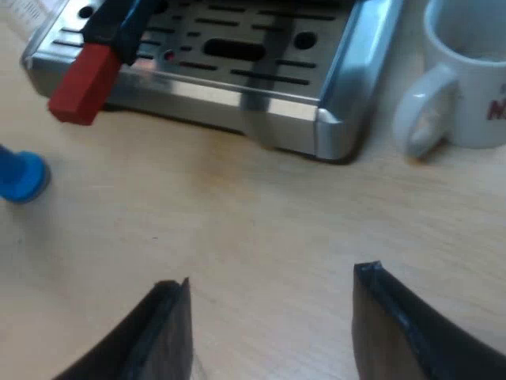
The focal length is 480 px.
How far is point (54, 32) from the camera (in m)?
0.46
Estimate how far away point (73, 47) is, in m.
0.44
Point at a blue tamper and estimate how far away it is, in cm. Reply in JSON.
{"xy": [20, 176], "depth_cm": 43.9}
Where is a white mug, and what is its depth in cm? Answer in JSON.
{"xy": [466, 79], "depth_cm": 30.2}
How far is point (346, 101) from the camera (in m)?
0.35
